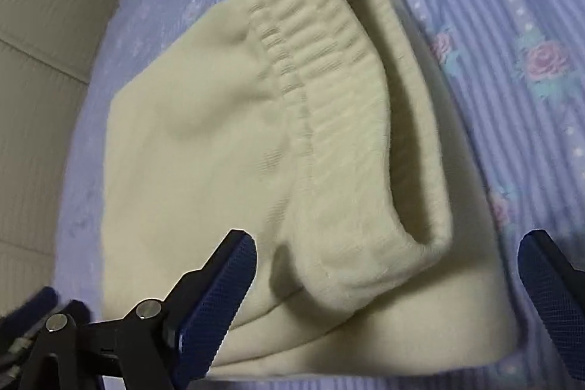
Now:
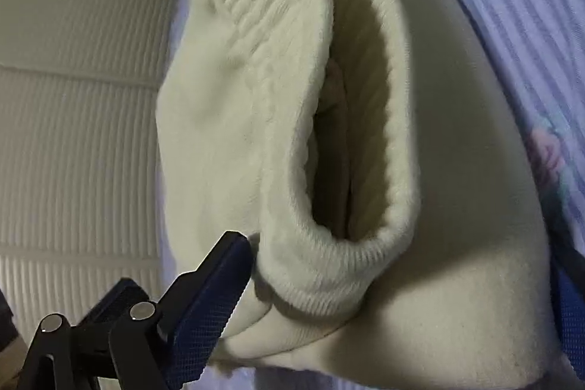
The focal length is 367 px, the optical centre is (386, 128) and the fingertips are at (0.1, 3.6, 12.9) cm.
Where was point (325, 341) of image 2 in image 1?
[314, 344]
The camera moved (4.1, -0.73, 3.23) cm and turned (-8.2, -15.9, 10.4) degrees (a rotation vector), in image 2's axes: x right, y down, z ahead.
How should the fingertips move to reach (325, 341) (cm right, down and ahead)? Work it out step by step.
Match in image 1: (314, 344)
Lens distortion: large, but it mostly cancels out here
With the camera's turn undone = (314, 344) rotated by (8.2, 15.9, -10.4) degrees = (451, 278)
Parallax in x = 451 − 325 = 126 px
Pixels from centre = 451 − 386 = 65 px
Depth = (focal length × move right − pixels from centre × move ahead) ÷ parallax = (367 × 4.1 − 65 × 3.23) ÷ 126 = (1504.7 − 209.95) ÷ 126 = 1294.75 ÷ 126 = 10.3 cm
Right of the camera ≈ -2.0 cm
Down from the camera ≈ 6.9 cm
From the fingertips = (right, down, depth) − fingertips = (-2.0, 6.9, 10.3) − (0.1, 3.6, 12.9) = (-2.1, 3.3, -2.6) cm
Would closing now pinch that exact spot? no
